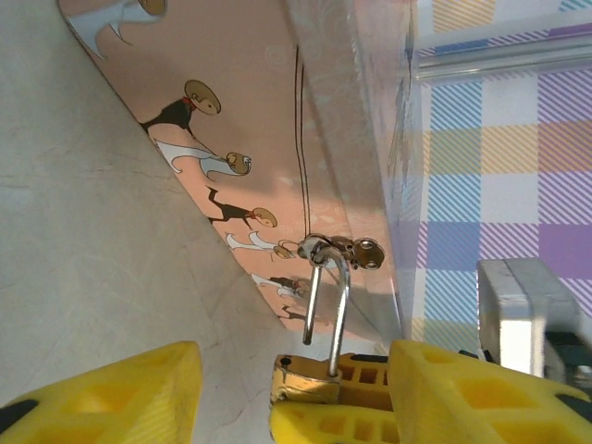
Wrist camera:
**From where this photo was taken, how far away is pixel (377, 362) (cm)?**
Close to 17.5 cm.

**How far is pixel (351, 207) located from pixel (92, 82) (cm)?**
My estimate is 9.5 cm.

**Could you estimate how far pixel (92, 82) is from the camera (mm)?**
It's roughly 117 mm from the lens.

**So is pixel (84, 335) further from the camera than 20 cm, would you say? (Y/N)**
N

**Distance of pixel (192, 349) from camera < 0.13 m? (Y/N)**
Y

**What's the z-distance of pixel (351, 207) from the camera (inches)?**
5.1 in or so.

